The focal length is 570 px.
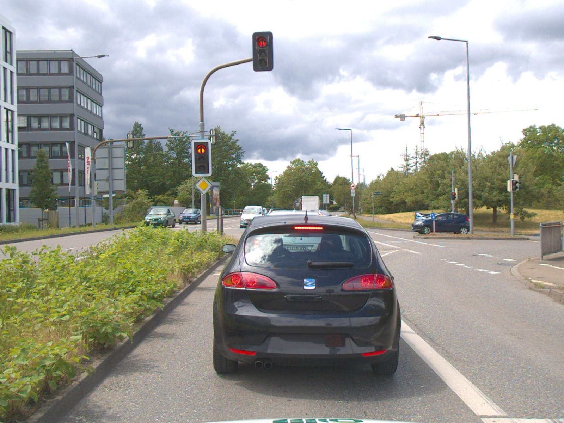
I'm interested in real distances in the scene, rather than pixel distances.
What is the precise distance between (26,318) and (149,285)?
5.85ft

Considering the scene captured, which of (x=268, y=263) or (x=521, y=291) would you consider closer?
(x=268, y=263)

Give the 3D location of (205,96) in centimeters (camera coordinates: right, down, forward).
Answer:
(-253, -362, 1880)

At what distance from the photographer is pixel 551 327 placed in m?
7.62

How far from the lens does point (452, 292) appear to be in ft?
35.1

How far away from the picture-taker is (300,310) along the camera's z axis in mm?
4777

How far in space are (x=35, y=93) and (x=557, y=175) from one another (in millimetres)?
64197

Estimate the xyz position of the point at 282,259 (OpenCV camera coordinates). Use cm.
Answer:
(1, 43, 531)

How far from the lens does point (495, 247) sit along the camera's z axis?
22.6 metres

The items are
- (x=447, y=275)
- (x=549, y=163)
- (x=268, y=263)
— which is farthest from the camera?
(x=549, y=163)

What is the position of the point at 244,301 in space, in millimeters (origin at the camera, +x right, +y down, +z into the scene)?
(-317, 730, 4860)

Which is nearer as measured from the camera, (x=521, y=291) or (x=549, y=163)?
(x=521, y=291)

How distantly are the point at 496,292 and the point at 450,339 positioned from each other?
4.41 m

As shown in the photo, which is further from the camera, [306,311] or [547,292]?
[547,292]

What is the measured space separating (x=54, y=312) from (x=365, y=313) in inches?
122

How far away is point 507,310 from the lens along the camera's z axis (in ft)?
28.9

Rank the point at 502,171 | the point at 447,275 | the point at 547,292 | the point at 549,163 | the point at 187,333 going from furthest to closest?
1. the point at 549,163
2. the point at 502,171
3. the point at 447,275
4. the point at 547,292
5. the point at 187,333

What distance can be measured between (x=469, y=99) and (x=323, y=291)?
28.8 metres

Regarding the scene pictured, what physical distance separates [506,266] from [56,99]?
72.8 meters

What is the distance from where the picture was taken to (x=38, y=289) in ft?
24.2

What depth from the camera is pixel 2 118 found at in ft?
169

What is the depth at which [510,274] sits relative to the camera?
45.0 feet

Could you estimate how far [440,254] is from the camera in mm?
19659
